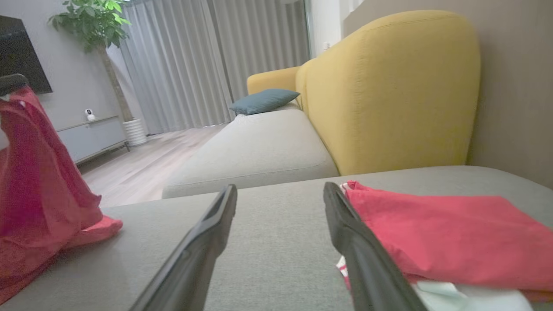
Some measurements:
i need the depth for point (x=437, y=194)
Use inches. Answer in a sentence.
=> Measured from the camera, point (x=437, y=194) is 12.7 in away.
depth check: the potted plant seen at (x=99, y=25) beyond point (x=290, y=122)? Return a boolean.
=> True
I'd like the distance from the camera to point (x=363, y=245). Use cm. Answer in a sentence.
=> The camera sees point (x=363, y=245) at a depth of 6.9 cm.
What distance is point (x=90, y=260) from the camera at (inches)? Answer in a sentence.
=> Looking through the camera, point (x=90, y=260) is about 11.6 in away.
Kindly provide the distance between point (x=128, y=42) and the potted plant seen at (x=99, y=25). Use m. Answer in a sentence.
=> Point (x=128, y=42) and the potted plant seen at (x=99, y=25) are 0.794 m apart.
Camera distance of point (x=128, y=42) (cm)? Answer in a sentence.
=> The z-distance from the camera to point (x=128, y=42) is 346.9 cm.
